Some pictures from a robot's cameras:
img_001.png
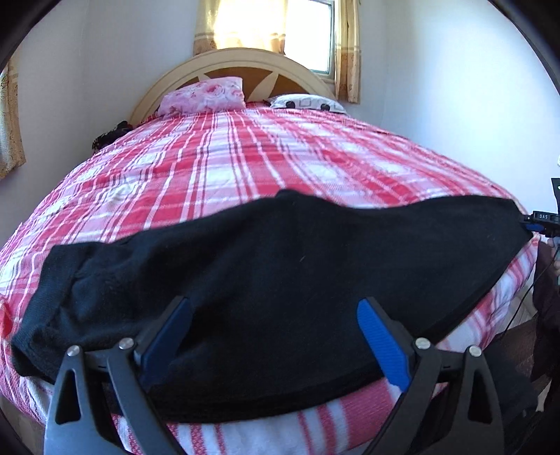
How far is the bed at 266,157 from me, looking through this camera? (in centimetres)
37.6 cm
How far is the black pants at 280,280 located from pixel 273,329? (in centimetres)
3.6 cm
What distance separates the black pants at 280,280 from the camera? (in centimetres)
14.4 cm
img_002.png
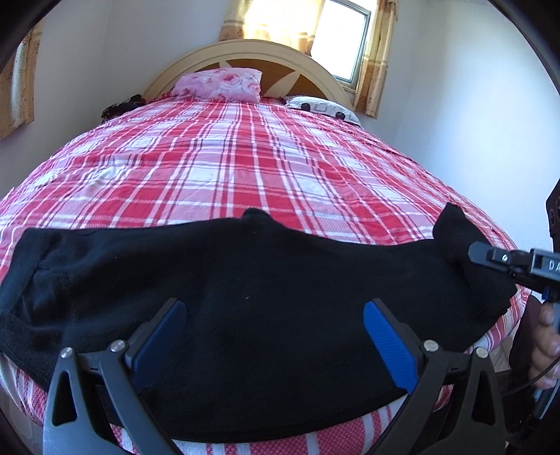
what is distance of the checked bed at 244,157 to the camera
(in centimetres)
36.2 cm
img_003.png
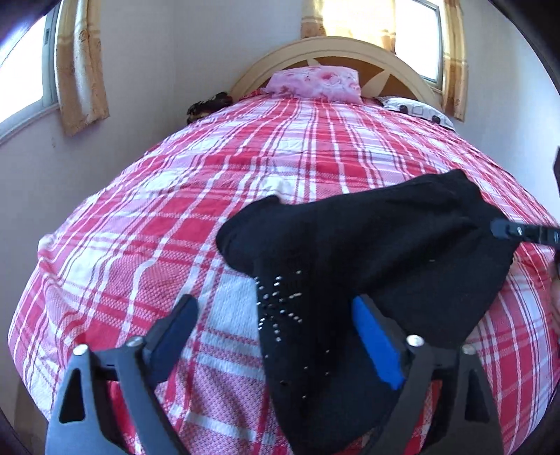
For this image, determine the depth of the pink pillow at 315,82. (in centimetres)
96.2 cm
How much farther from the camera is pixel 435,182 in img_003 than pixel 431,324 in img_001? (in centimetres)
5.2 cm
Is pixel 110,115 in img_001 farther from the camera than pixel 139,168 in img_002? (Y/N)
Y
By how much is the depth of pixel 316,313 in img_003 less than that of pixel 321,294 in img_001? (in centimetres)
4.2 cm
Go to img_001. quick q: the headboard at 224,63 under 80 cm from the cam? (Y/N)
N
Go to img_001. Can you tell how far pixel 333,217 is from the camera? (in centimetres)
18.4 cm
